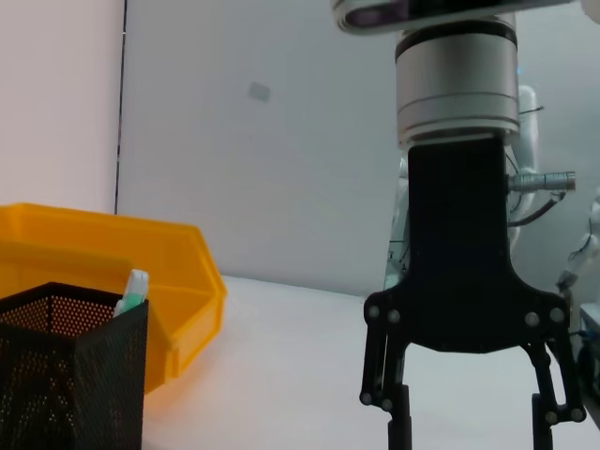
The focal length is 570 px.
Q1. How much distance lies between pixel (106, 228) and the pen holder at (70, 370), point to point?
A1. 26.7 cm

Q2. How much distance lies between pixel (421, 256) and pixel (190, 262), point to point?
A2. 31.7 cm

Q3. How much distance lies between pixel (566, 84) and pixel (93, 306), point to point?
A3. 263.0 cm

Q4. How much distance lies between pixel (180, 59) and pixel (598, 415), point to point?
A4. 220.2 cm

